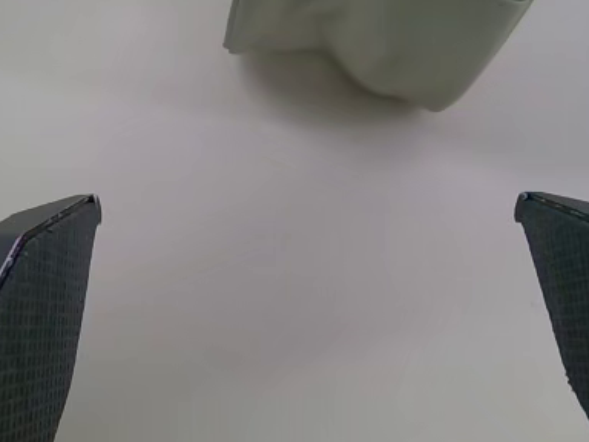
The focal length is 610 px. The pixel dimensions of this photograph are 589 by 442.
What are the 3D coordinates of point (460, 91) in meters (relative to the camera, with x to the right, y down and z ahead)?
(0.063, -0.049, 0.230)

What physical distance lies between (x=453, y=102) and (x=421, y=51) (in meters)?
0.027

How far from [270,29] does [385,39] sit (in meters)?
0.043

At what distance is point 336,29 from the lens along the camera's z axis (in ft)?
0.725

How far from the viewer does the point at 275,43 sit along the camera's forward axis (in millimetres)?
228

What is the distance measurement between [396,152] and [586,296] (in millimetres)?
161

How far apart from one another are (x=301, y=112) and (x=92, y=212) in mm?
158

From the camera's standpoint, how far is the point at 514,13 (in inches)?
7.86

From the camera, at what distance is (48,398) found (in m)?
0.076

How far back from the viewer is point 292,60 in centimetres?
25.8

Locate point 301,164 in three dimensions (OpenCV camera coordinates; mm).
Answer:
(2, -22, 236)

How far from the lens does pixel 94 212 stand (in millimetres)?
100

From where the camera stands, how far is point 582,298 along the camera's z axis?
8.7cm

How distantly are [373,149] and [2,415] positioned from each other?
7.71 inches

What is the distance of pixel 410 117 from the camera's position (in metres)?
0.251

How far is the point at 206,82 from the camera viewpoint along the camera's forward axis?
0.249 m

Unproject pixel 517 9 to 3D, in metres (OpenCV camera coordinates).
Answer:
(0.073, -0.069, 0.198)

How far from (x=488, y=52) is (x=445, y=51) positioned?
1.5 centimetres
